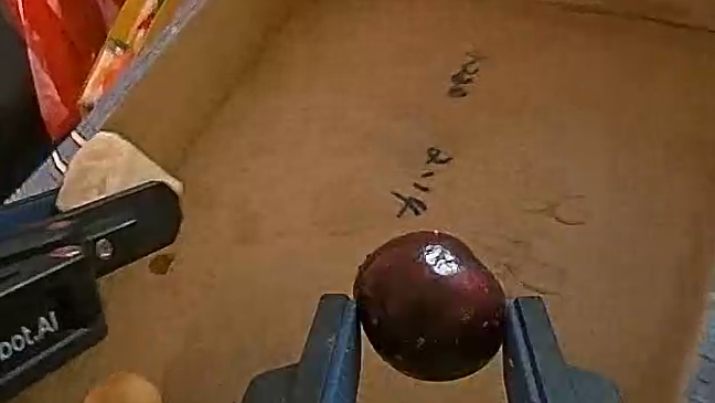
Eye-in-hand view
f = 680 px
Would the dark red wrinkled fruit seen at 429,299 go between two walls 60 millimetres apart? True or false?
true

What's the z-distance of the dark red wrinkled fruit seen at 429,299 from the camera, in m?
Estimated at 0.115 metres.

